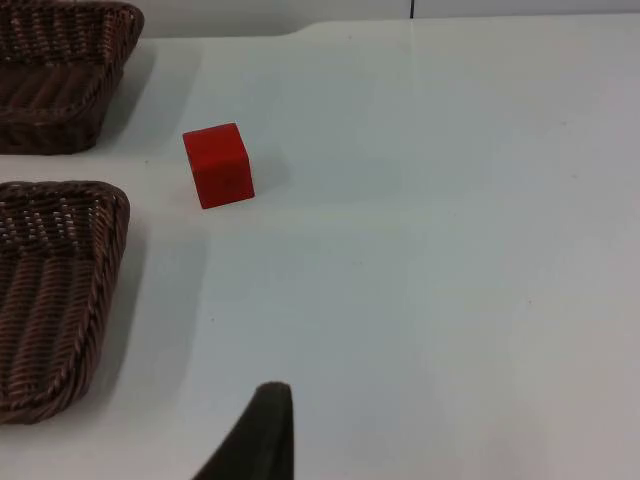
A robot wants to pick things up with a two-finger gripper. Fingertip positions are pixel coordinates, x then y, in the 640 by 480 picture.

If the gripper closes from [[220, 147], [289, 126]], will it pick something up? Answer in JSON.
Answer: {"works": false, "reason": "finger_hits_object"}

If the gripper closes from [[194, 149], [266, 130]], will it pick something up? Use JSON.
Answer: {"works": false, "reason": "slips"}

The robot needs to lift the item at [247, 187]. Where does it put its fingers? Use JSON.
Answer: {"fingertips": [[181, 180], [258, 162]]}

